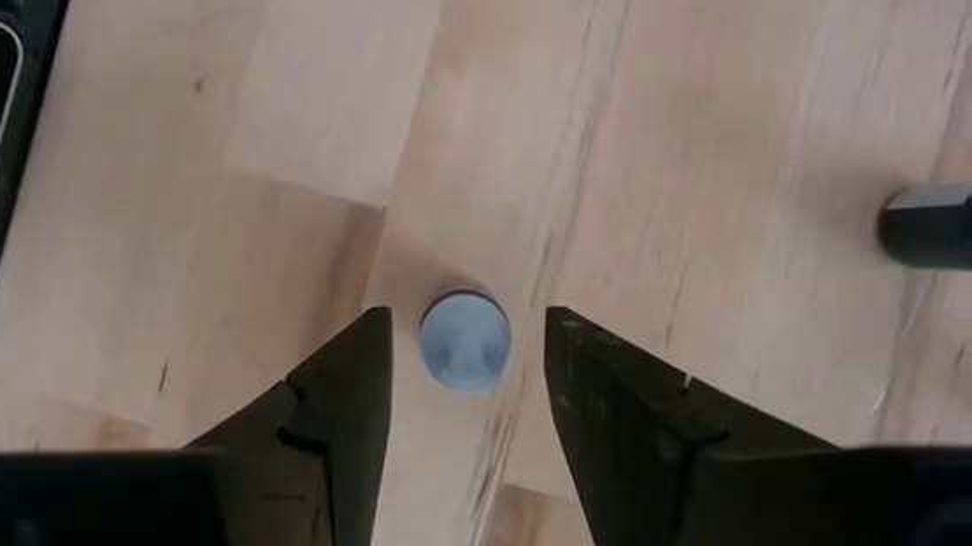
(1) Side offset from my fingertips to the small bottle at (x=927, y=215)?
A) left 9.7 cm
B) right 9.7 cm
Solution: B)
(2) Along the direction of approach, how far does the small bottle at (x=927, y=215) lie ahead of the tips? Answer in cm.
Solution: 1.7 cm
